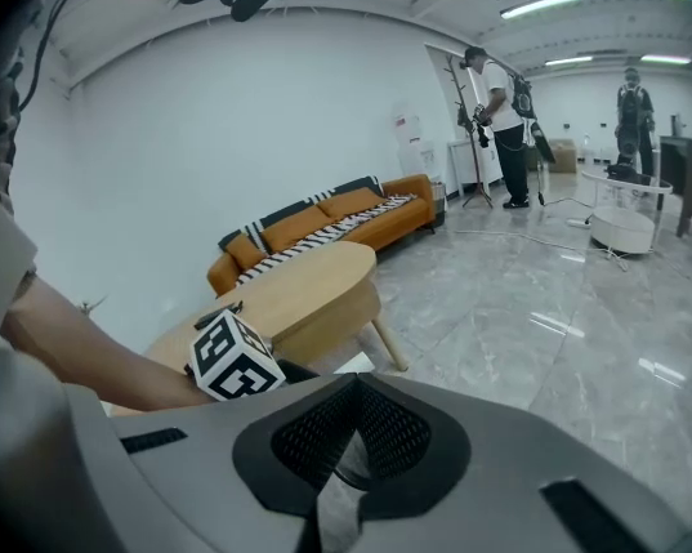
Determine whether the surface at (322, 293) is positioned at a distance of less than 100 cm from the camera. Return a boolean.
True

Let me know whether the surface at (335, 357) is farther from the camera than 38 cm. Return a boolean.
True

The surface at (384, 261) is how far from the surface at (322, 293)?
Approx. 113.6 cm.

